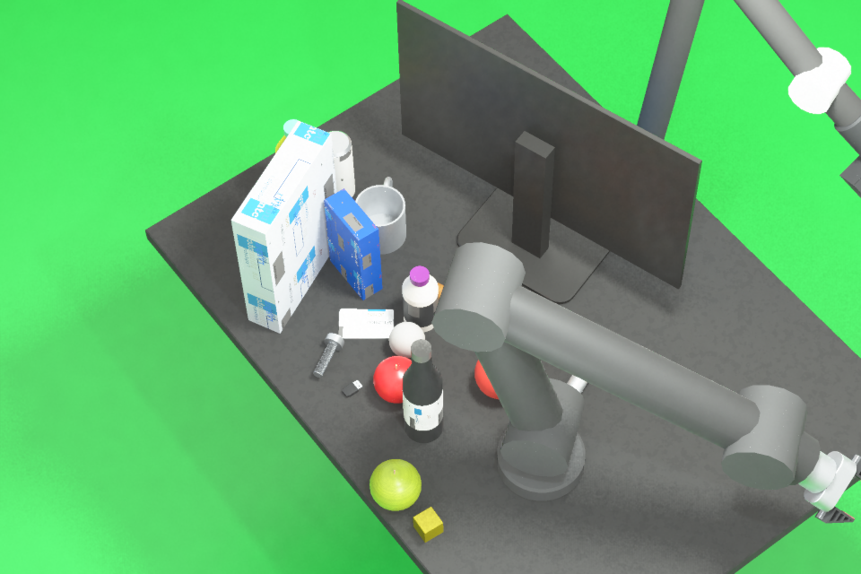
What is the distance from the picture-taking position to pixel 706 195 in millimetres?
4116

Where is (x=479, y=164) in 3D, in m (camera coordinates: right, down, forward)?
(0.078, -0.194, 3.137)

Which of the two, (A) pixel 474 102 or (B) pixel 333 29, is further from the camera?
(B) pixel 333 29

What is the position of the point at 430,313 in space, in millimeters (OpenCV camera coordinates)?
(-1, 41, 3081)

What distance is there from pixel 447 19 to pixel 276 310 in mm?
1490

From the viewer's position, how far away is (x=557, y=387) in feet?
9.43

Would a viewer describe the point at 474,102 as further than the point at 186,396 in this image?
No

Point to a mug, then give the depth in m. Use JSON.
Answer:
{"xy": [386, 213], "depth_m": 3.240}

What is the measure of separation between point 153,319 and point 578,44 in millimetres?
1130

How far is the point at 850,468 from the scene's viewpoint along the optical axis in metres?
2.78

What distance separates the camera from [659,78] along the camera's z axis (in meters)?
2.90

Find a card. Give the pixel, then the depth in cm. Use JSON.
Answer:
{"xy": [366, 323], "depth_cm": 313.0}

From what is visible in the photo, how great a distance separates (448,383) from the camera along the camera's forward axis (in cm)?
306.9

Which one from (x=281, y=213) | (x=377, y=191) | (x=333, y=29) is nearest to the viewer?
(x=281, y=213)

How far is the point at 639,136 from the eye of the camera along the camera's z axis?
110.77 inches

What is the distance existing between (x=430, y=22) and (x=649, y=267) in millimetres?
510

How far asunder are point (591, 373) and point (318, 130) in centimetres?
61.9

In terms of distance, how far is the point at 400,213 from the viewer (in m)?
3.21

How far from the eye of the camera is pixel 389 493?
2.90m
